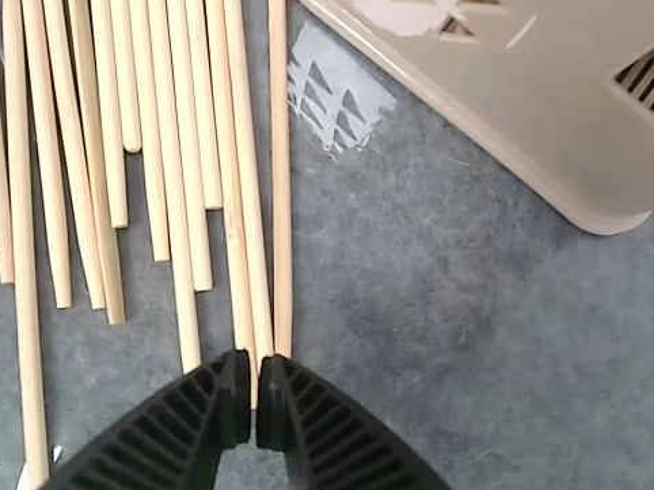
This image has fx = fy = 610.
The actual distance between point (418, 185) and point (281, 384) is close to 9.9 cm.
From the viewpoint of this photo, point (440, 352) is 19.2 cm away.
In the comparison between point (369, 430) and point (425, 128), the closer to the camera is point (369, 430).
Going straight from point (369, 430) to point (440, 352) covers 9.1 cm.
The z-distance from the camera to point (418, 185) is 20.0 cm.
